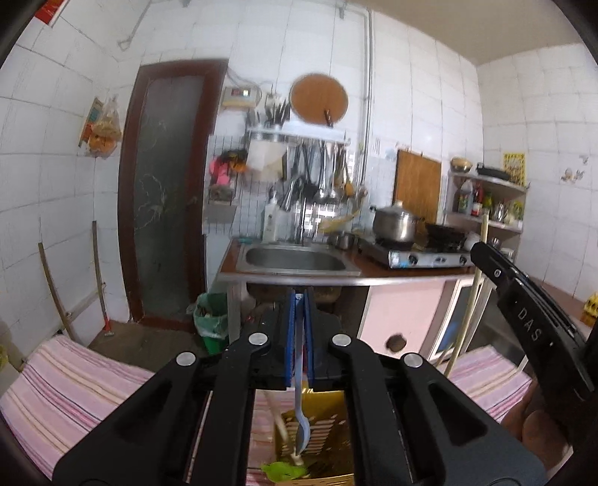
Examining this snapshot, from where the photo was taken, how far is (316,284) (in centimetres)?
87.0

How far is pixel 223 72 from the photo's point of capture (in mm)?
1107

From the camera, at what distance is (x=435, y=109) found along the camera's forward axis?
1405 millimetres

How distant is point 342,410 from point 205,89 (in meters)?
1.560

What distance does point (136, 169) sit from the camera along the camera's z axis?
1162mm

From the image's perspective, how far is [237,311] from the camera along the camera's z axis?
1.000 m

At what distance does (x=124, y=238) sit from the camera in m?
1.237

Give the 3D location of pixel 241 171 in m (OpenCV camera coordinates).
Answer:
(-0.312, -0.365, 1.200)

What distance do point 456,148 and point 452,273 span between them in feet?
3.812

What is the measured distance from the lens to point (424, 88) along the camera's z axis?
1.349 meters

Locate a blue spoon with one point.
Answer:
(301, 429)

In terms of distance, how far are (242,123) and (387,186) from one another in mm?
1011

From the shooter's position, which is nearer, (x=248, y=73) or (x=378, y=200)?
(x=248, y=73)

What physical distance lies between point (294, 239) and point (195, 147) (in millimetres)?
819

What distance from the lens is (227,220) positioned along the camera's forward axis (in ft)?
4.347

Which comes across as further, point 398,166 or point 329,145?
point 398,166

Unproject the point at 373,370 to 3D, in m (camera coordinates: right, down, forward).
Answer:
(0.024, 0.042, 0.063)
